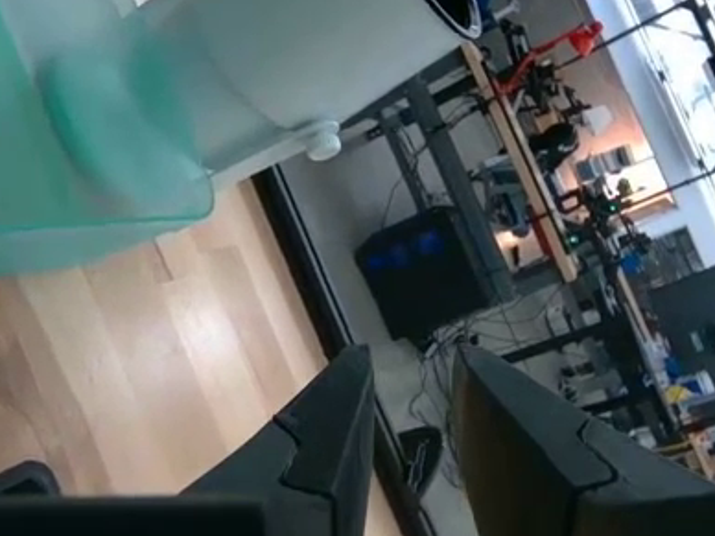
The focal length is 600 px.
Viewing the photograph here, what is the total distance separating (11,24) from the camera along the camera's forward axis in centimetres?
29.9

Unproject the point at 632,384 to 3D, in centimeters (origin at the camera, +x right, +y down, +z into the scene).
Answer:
(138.2, 58.2, 297.8)

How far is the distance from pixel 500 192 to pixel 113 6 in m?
3.260

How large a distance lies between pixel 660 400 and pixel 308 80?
313.5 centimetres

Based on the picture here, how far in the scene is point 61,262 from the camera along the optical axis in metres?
0.262

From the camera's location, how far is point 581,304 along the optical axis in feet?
10.347

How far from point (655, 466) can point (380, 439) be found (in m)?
0.400

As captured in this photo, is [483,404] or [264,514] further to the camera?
[483,404]

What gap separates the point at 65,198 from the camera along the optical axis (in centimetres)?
28.9

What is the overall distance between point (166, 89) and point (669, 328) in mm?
3005

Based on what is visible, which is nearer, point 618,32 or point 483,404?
point 483,404

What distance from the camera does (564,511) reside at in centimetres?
6.6

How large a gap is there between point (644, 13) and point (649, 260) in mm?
1582

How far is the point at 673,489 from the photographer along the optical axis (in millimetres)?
60

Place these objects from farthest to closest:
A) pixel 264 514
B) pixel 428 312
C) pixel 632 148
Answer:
pixel 632 148, pixel 428 312, pixel 264 514

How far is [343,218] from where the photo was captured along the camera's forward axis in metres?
2.710

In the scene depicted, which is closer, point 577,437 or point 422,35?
point 577,437

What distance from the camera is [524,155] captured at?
2.668 m

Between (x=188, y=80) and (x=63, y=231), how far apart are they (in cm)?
11.4

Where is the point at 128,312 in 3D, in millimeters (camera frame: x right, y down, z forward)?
(-113, 22, 297)

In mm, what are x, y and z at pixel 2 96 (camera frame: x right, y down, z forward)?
(-164, -79, 280)

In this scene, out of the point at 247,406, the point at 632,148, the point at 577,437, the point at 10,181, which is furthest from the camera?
the point at 632,148

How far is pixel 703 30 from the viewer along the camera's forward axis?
11.361 feet
